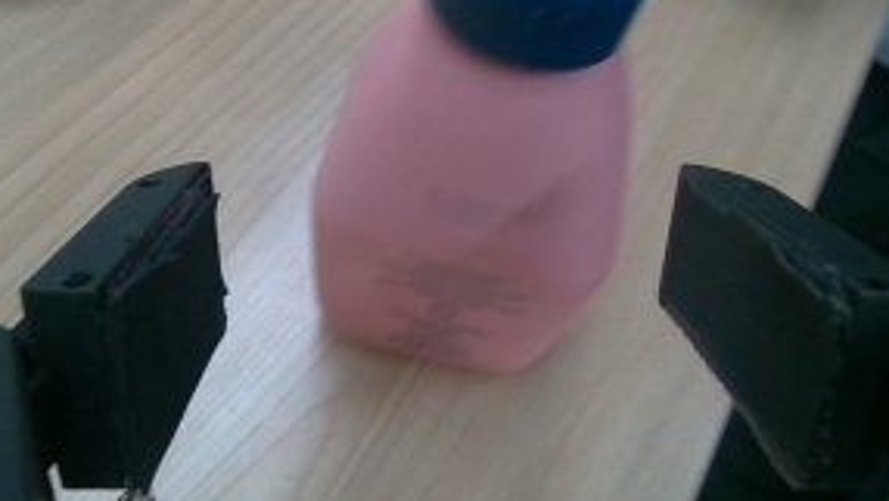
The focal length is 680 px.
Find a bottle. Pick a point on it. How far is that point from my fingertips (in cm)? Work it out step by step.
Where the fingertips would meet: at (461, 230), depth ≈ 11.2 cm
Bottle: at (470, 169), depth ≈ 12.6 cm
Forward = object depth − fingertip depth = 12.6 − 11.2 = 1.4 cm
Right of the fingertips ≈ 0.3 cm
Down from the fingertips ≈ -1.1 cm
Straight-line distance = √(forward² + right² + down²) = √(1.4² + 0.3² + (-1.1)²) = 1.8 cm
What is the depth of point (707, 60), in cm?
28.2
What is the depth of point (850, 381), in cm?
7.3
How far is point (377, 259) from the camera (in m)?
0.15
